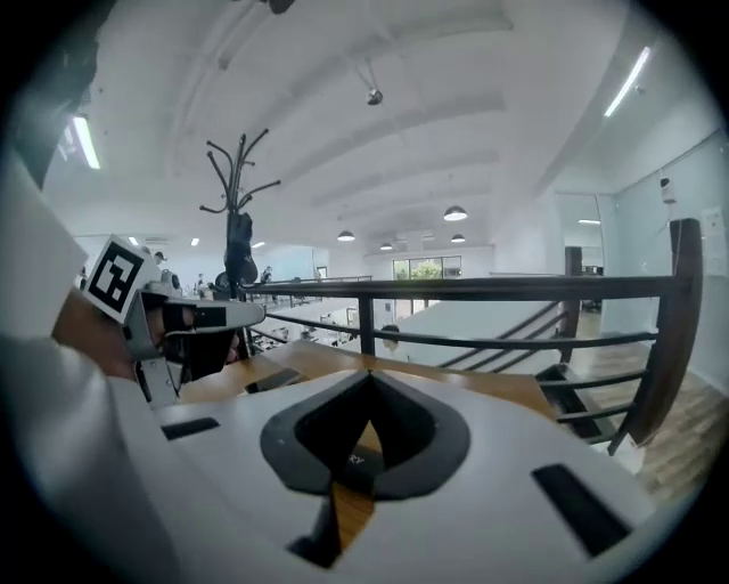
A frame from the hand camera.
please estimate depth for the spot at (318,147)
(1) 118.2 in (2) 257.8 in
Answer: 1
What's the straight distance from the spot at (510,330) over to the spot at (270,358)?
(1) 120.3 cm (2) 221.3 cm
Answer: 2
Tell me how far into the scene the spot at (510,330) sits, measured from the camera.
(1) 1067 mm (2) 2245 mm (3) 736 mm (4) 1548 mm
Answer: 4
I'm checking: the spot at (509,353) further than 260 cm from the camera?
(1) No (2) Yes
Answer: 1
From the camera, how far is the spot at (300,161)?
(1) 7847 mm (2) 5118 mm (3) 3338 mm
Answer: 3
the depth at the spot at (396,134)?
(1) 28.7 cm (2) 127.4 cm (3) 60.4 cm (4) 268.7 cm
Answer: 4
